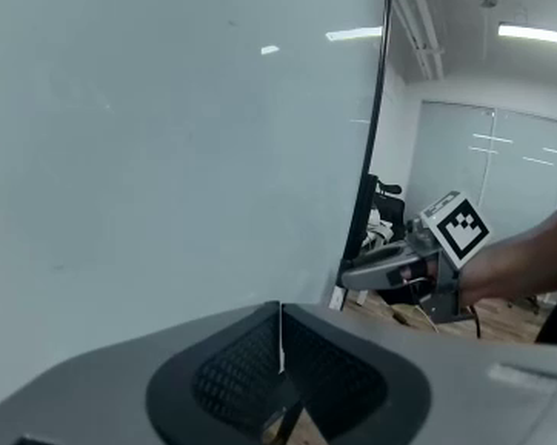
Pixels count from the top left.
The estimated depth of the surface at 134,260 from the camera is 12.1 cm.
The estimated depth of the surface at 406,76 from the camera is 290.3 cm.
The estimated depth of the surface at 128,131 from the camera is 9.6 cm.
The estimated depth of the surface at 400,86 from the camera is 281.0 cm.
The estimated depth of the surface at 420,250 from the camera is 26.5 cm.
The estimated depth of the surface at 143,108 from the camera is 9.7 cm.
